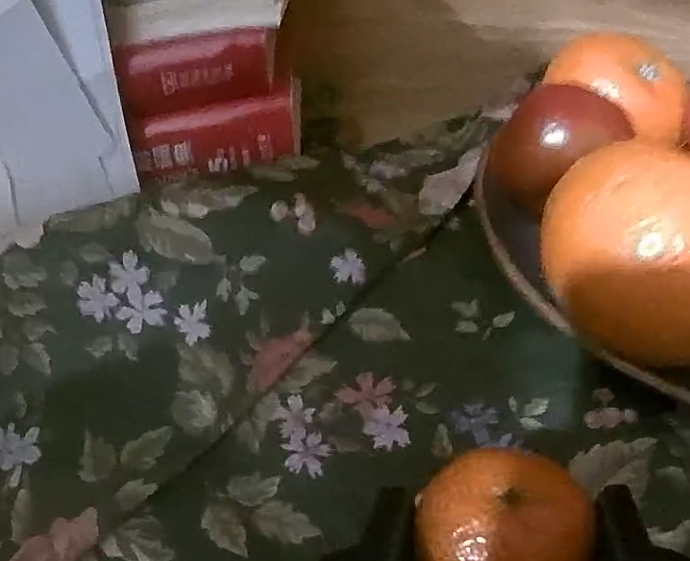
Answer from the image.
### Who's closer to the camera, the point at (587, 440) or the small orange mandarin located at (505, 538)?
The small orange mandarin located at (505, 538).

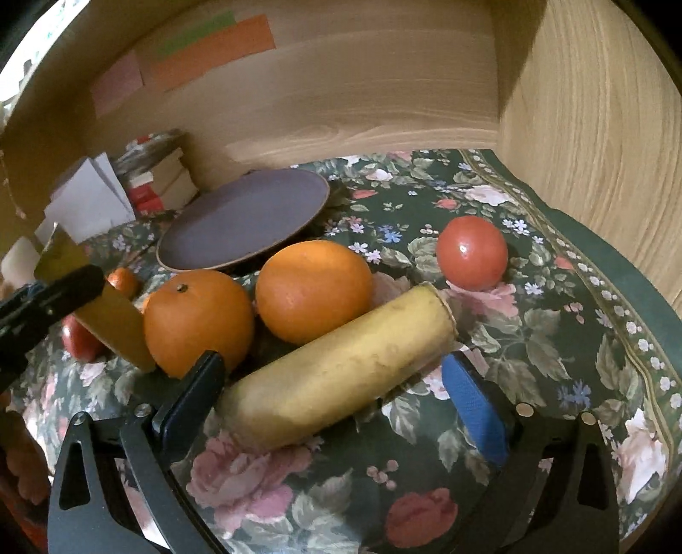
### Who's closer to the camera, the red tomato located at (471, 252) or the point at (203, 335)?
The point at (203, 335).

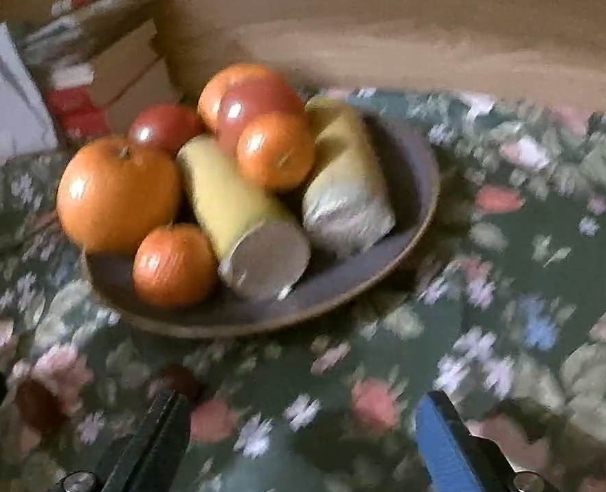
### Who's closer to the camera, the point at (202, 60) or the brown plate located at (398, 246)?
The brown plate located at (398, 246).

